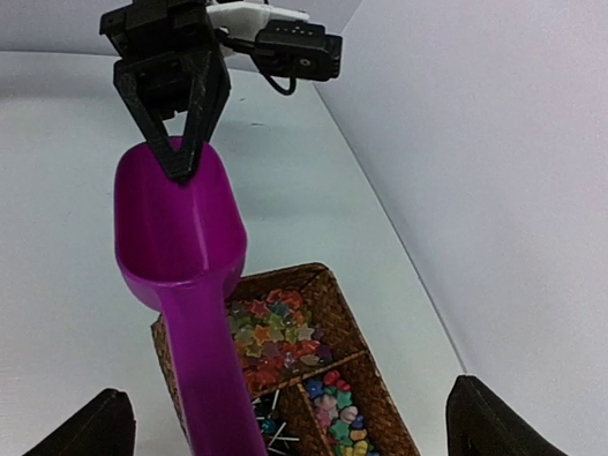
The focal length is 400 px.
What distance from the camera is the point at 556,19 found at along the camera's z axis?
417 mm

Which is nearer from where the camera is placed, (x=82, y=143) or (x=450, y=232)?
(x=82, y=143)

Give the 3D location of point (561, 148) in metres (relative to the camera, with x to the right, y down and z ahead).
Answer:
(0.346, -0.102, 0.449)

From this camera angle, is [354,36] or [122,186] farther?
[354,36]

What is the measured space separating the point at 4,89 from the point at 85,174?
0.21m

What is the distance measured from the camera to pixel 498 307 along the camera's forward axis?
0.54 metres

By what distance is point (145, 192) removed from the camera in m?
0.21

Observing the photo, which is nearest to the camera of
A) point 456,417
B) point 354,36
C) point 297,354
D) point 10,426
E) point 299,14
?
point 456,417

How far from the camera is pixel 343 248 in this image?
58.6cm

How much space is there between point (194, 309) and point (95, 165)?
15.75 inches

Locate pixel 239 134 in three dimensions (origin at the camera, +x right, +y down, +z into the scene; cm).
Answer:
(-10.3, -15.0, 61.8)

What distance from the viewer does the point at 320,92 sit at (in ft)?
2.72

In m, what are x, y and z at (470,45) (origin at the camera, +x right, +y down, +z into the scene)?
(0.262, -0.280, 0.537)

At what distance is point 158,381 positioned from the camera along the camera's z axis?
35.3 cm

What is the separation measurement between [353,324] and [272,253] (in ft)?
0.51

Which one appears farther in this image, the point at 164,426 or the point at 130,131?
the point at 130,131

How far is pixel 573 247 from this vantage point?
0.45 meters

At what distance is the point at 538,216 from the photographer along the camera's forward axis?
1.600ft

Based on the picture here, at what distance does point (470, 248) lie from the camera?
0.58m

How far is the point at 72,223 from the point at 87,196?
0.04 meters

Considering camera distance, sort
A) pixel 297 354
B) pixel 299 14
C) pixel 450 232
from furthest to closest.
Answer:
pixel 450 232
pixel 297 354
pixel 299 14

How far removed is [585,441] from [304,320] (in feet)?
1.50

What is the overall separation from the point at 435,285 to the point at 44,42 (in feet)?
2.52
